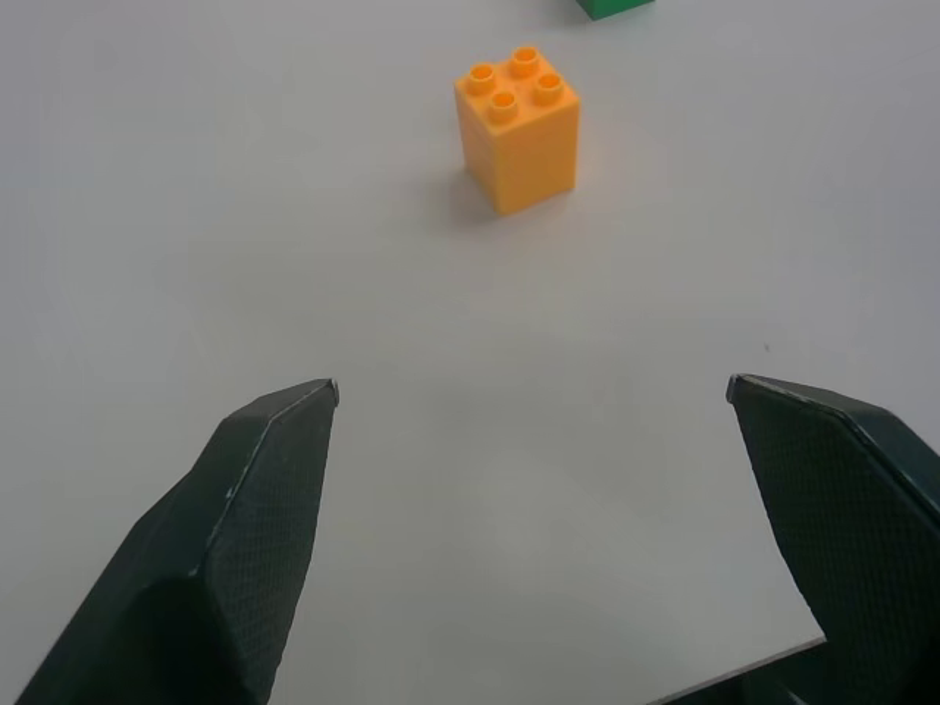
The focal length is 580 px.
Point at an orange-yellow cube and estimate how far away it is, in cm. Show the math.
Pixel: (519, 127)
Endpoints: (495, 63), (548, 197)
Span in pixels = √((548 − 495)² + (197 − 63)²) = 144 px
Actual span ≈ 4.8 cm
Distance = focal length × actual span ÷ span in pixels = 580 × 4.8 ÷ 144 = 19.3 cm
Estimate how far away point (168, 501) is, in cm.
6.1
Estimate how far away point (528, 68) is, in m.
0.188
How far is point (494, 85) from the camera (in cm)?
18.9
